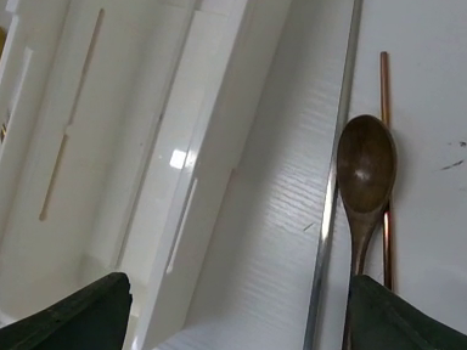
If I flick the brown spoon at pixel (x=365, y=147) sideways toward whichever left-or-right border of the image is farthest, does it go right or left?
left
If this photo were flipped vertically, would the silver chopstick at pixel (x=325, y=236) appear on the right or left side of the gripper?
right
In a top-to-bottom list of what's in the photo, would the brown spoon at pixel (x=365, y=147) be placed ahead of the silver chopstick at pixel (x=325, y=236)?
yes
